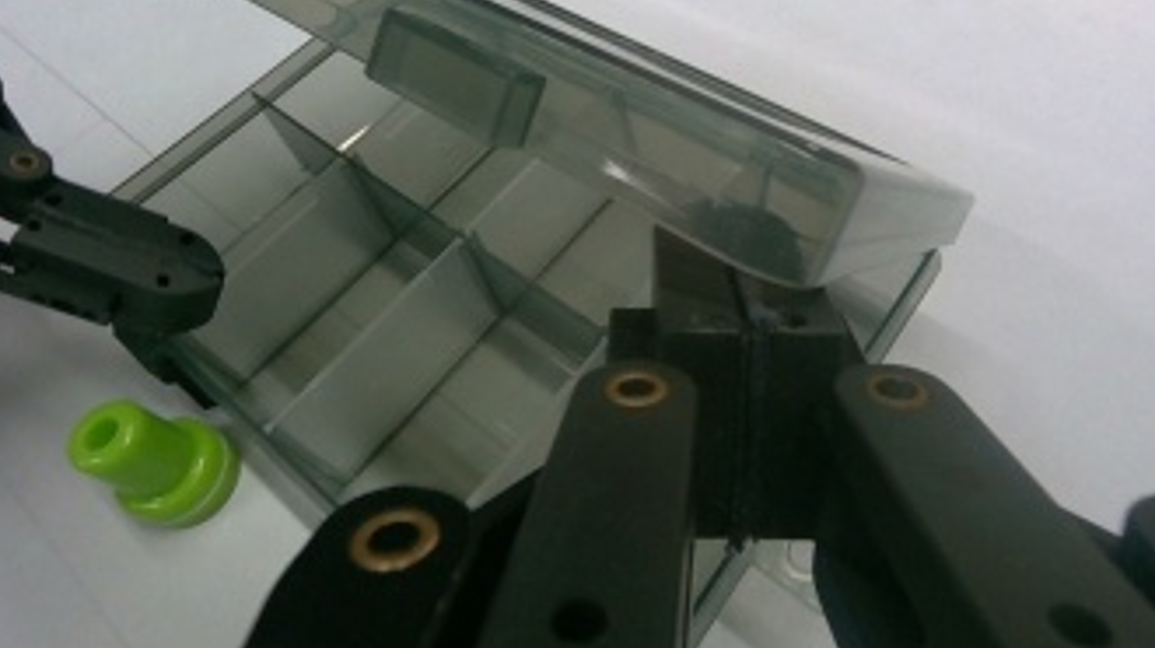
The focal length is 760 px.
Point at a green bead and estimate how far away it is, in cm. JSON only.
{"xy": [166, 460], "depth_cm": 18.5}
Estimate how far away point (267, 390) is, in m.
0.219
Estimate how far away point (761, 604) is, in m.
0.176
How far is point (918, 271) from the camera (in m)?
0.175
